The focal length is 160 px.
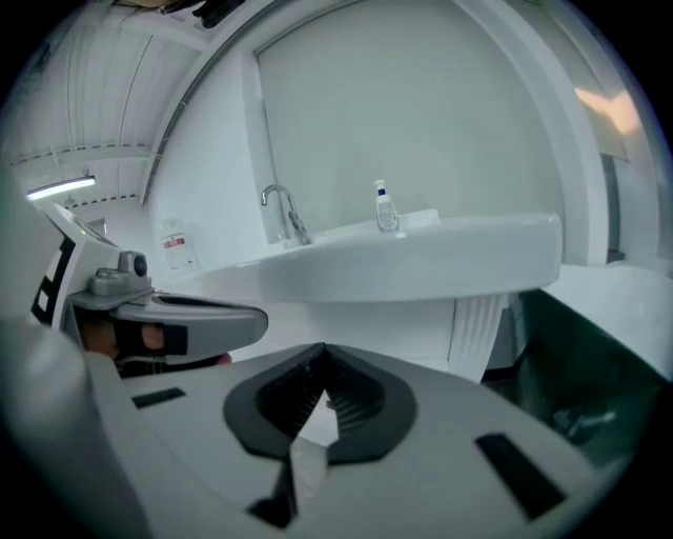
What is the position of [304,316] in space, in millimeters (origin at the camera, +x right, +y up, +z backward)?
(-36, -62, -198)

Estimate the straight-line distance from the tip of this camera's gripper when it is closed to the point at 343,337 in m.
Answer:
0.085

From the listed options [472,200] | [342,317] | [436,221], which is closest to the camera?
[342,317]

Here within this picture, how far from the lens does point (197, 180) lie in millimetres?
998

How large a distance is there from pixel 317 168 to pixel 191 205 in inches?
49.92

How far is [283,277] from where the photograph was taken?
0.461 feet

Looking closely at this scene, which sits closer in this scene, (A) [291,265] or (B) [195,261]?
(A) [291,265]

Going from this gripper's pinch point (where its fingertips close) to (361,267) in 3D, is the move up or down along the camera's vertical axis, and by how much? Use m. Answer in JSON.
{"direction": "up", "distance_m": 0.053}

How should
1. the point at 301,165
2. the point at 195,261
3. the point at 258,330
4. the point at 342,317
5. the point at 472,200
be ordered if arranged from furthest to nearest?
the point at 195,261
the point at 301,165
the point at 472,200
the point at 342,317
the point at 258,330

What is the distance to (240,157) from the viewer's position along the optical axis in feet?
2.448

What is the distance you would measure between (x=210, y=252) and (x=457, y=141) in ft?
5.659

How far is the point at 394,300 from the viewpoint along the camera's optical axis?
0.104 metres

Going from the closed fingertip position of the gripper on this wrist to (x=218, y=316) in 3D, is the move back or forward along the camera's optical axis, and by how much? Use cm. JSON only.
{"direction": "back", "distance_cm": 2.2}

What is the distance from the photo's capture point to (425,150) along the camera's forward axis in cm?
52.9

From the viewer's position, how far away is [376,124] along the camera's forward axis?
57.0 centimetres

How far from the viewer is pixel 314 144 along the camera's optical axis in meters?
0.709

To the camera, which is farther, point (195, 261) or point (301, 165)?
point (195, 261)

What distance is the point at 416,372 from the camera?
6.2 cm

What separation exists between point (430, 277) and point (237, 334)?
0.131 metres

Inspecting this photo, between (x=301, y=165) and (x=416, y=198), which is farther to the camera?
(x=301, y=165)

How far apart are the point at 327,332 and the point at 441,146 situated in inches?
32.15

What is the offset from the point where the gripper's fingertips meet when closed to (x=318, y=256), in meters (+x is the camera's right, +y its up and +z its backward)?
(-0.004, 0.062, -0.013)

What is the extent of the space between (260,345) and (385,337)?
238 millimetres

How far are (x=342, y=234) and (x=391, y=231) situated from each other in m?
0.199

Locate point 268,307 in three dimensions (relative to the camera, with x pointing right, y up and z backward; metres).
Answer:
(-0.094, -0.059, -0.224)

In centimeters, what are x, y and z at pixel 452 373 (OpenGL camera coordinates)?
(13.6, -11.8, -13.4)

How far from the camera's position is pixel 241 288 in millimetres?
178
